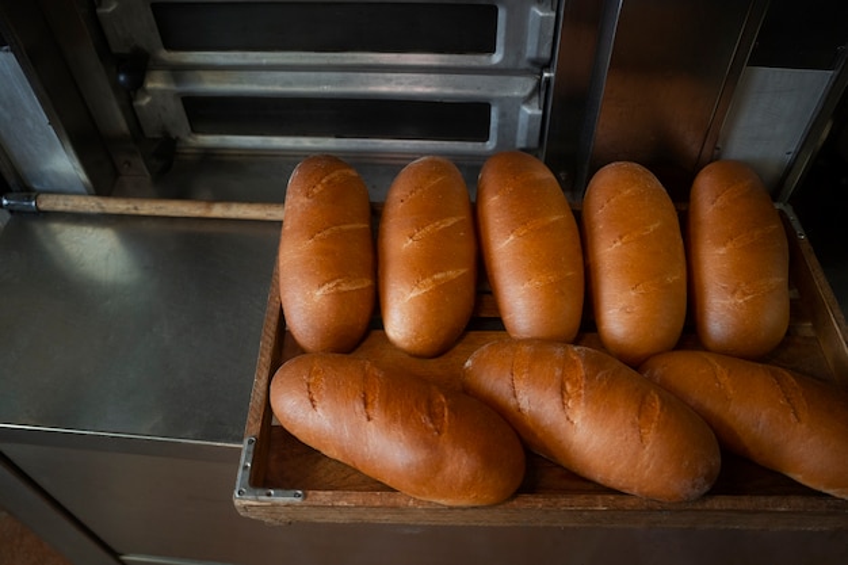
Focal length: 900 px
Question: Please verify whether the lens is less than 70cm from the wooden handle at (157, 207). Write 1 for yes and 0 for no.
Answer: 0

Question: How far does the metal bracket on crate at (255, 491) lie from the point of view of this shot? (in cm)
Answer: 83.4cm

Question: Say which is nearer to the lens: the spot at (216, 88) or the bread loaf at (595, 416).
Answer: the bread loaf at (595, 416)

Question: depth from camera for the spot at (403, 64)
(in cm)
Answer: 105.9cm

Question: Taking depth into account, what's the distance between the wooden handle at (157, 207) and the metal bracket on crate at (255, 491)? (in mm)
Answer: 453mm

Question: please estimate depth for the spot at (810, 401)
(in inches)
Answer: 33.4in

